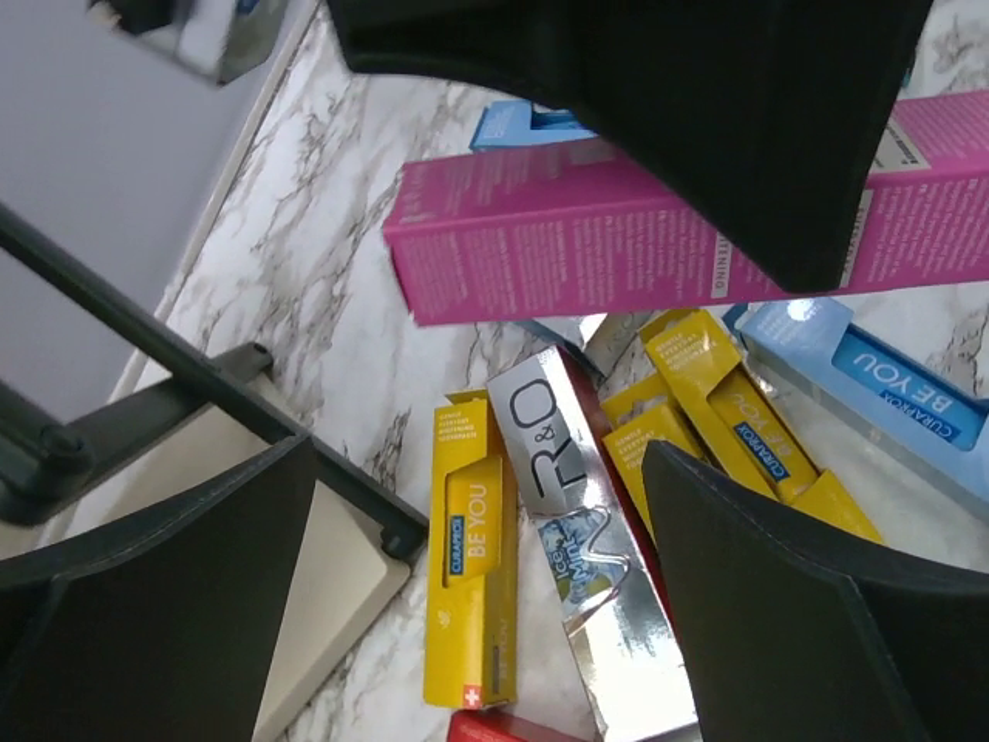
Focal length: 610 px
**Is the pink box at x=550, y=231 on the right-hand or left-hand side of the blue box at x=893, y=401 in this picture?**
Left

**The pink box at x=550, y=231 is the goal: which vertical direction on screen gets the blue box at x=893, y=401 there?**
Up

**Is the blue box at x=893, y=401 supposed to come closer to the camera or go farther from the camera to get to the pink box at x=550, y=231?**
Closer

